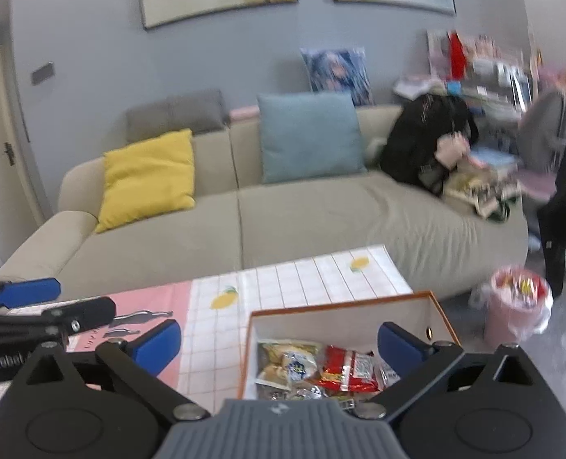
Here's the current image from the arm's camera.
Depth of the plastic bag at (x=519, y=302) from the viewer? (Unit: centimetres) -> 71.8
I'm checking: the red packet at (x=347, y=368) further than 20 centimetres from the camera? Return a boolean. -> true
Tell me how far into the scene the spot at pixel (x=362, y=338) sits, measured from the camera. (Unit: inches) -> 19.4
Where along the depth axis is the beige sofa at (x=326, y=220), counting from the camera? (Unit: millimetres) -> 934
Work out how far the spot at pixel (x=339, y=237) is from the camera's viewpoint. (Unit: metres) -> 0.863
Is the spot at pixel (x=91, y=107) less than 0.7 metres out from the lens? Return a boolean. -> false
